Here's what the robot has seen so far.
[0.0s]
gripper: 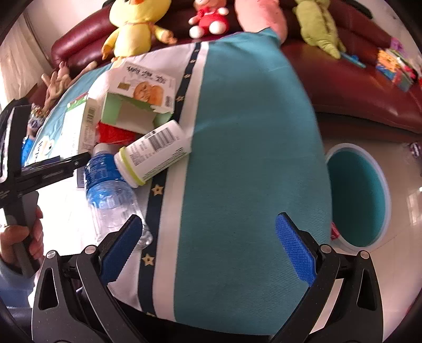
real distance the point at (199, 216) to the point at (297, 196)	4.7 inches
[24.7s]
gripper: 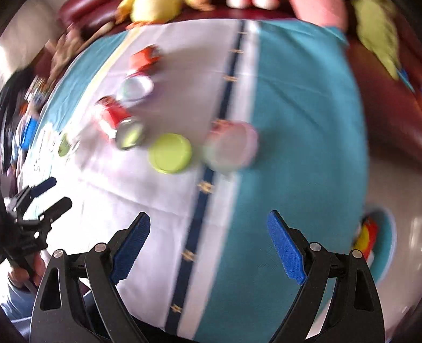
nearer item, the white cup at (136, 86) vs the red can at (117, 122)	The red can
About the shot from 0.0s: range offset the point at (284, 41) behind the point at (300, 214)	14.3 inches
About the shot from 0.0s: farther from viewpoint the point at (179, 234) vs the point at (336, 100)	The point at (336, 100)
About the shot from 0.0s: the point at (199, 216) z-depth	7.1 inches
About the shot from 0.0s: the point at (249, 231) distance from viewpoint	6.5 inches
